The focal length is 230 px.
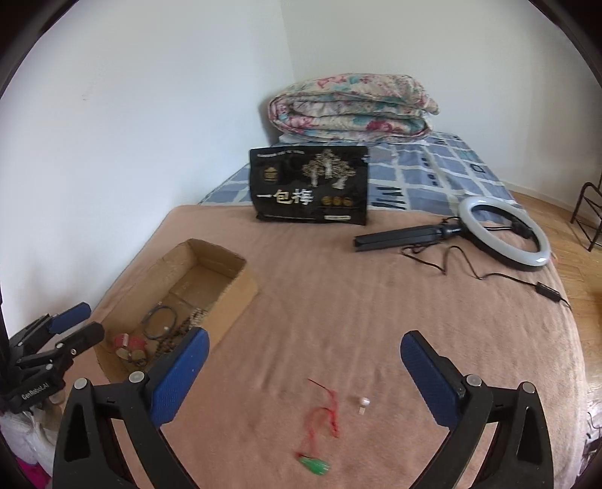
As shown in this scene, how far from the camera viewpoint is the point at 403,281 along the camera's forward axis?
327mm

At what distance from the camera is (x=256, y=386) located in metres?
0.243

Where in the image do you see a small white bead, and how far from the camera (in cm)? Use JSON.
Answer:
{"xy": [363, 404], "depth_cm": 21.0}

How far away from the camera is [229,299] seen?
285mm

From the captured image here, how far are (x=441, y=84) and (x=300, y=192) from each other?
129.4 cm

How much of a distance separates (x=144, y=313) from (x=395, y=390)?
40.0 centimetres

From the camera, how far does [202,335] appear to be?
9.9 centimetres

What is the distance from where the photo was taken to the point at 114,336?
0.902ft

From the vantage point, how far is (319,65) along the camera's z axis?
1.030 metres

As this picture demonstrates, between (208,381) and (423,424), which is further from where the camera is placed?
(208,381)

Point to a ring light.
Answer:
(504,231)

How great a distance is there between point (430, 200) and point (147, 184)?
73.5 cm

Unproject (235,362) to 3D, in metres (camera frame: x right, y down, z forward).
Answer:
(-0.086, 0.130, 0.269)

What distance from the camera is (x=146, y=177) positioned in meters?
0.481

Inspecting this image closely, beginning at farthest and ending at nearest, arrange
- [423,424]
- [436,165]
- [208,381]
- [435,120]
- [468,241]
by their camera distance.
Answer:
[435,120], [436,165], [468,241], [208,381], [423,424]

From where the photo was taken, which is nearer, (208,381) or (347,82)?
(208,381)

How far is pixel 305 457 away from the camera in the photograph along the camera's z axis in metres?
0.174

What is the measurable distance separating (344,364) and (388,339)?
64 mm

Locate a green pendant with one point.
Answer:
(314, 466)

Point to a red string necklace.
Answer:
[324, 414]

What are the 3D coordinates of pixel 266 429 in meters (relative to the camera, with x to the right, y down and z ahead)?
(-0.040, 0.184, 0.202)
